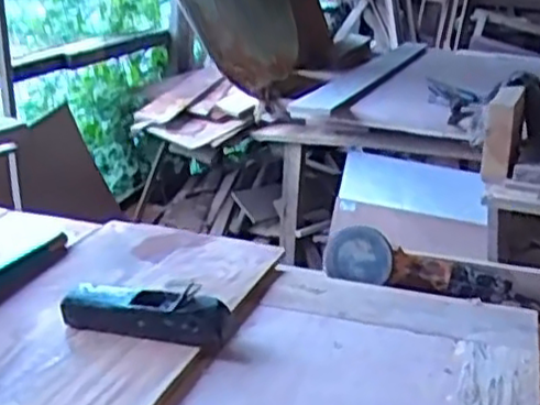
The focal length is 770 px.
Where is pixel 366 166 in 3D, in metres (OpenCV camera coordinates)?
(0.361, -0.134, 2.855)

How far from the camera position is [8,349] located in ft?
2.869

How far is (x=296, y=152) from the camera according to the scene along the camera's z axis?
2920 millimetres

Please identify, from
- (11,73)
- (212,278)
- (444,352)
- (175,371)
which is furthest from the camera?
(11,73)

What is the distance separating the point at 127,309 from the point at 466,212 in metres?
2.141

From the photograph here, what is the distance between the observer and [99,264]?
1.138 meters

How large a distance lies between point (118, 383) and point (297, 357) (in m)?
0.219

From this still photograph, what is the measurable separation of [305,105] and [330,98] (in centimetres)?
8.7

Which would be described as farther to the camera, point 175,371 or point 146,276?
point 146,276

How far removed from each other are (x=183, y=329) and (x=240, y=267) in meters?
0.250

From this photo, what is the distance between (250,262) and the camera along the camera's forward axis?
1156 mm

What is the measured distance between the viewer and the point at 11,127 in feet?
5.562

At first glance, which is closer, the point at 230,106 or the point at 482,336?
the point at 482,336

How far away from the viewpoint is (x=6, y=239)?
1.253 m

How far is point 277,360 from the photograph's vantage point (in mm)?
919

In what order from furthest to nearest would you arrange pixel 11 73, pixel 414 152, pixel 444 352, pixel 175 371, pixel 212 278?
pixel 414 152
pixel 11 73
pixel 212 278
pixel 444 352
pixel 175 371

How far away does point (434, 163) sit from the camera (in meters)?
2.842

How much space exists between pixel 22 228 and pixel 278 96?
1.666m

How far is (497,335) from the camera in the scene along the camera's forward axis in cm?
99.1

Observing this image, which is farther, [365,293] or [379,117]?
[379,117]

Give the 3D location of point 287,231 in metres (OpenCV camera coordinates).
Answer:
(0.064, 0.106, 2.783)

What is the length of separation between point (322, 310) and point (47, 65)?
1.946 meters

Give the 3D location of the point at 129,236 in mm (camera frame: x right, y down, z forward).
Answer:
(-226, 54, 1248)
